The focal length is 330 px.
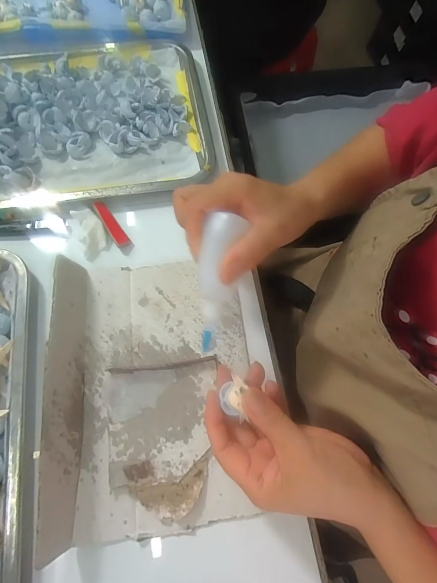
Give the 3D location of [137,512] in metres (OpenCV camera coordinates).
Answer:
(-0.067, 0.178, 0.278)

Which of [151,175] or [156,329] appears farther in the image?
[151,175]

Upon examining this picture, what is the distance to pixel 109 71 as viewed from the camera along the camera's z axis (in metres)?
0.443

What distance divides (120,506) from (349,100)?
2.927ft

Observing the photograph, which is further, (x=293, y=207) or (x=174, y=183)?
(x=174, y=183)

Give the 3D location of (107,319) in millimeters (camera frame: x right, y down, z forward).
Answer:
(-111, 27, 328)

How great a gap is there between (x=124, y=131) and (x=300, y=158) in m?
0.530

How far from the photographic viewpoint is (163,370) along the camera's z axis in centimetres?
31.3

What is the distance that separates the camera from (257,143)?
2.486ft

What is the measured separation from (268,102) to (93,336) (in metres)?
0.672

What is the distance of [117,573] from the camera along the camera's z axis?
0.263 metres

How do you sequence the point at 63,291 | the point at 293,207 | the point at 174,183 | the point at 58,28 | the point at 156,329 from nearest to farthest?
the point at 293,207 < the point at 63,291 < the point at 156,329 < the point at 174,183 < the point at 58,28

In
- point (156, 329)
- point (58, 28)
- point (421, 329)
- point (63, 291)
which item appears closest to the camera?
point (421, 329)

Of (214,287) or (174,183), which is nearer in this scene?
(214,287)

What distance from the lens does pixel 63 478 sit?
0.262m

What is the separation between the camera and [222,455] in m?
0.245

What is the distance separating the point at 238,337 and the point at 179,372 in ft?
0.221

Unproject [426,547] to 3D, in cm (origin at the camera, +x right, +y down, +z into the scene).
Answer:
(13.0, 16.1, 22.6)

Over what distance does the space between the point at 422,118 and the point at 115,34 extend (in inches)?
17.09

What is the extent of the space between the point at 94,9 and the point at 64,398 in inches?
22.66

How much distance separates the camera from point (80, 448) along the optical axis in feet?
0.936

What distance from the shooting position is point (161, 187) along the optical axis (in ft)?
1.224

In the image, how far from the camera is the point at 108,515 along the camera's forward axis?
0.275m
